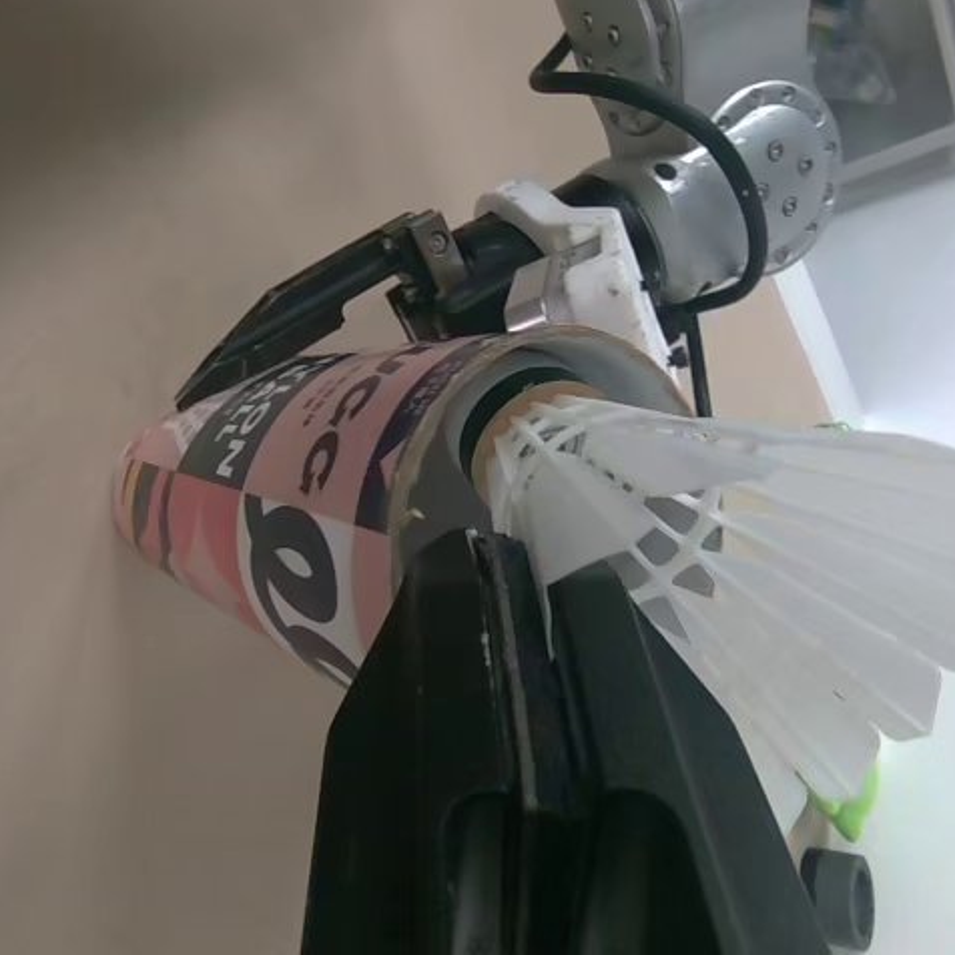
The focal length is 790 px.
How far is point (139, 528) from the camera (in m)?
0.197
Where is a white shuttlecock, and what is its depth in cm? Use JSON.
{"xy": [817, 568], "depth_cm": 9.5}
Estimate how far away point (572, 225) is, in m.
0.203
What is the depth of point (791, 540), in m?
0.096
